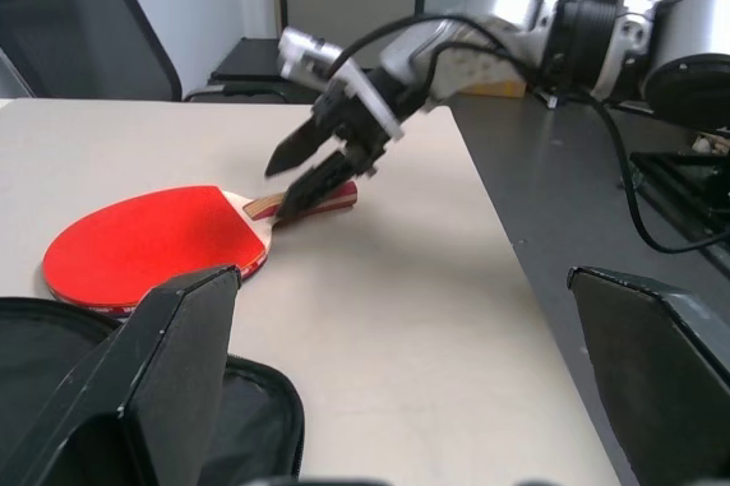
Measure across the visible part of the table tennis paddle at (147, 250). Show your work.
Actual size: about 17.4 cm
Edge pixels: (47, 282), (276, 210)
Size in the image = sqrt((276 - 47)^2 + (282 - 210)^2) = 240 px
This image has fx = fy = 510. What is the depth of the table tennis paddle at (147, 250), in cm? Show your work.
Distance from the camera = focal length * actual size / size in the image = 510 * 17.4 / 240 = 37.0 cm
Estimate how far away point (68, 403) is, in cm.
5.9
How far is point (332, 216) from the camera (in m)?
0.45
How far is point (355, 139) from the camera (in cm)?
38.8
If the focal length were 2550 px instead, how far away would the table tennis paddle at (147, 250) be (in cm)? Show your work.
Distance from the camera = focal length * actual size / size in the image = 2550 * 17.4 / 240 = 184.9 cm
